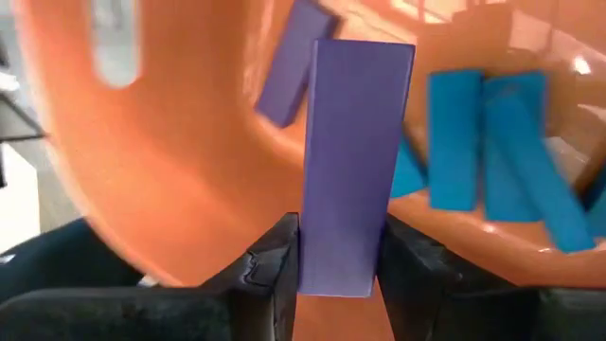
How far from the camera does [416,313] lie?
6.9cm

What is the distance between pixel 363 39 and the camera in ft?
0.56

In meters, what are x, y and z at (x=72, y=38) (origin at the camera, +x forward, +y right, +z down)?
(0.121, -0.094, -0.053)

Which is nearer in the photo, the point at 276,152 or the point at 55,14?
the point at 55,14

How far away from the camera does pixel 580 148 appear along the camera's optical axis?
148mm

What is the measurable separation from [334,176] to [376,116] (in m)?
0.02

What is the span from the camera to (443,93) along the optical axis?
0.15 m

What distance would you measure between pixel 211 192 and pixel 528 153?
171 mm

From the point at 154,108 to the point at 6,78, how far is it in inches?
13.81

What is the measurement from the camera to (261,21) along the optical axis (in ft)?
0.61

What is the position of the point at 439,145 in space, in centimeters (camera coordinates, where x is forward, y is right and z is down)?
(16.4, 7.1, -1.5)

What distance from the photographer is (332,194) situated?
84 mm

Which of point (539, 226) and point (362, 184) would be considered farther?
point (539, 226)

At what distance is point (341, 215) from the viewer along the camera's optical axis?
3.41 inches

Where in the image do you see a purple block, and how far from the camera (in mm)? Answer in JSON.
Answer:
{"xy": [352, 161], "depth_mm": 81}

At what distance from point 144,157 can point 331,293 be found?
0.13 m

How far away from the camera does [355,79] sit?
74 mm

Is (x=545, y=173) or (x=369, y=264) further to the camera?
(x=545, y=173)
